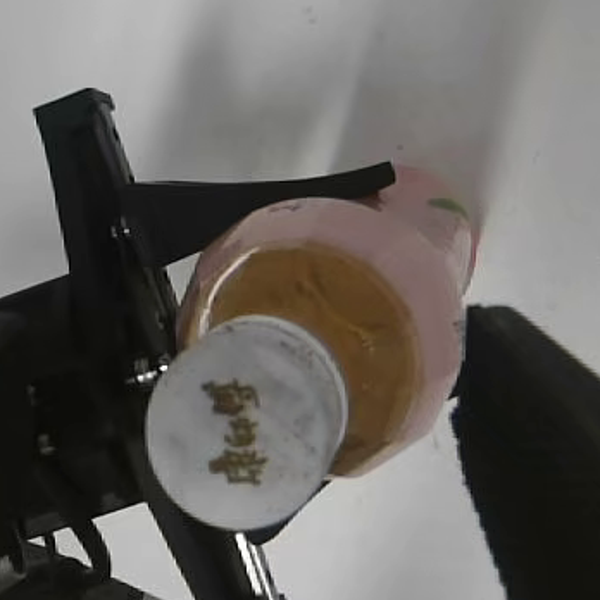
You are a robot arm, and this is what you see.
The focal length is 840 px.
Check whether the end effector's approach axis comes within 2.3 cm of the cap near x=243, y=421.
Yes.

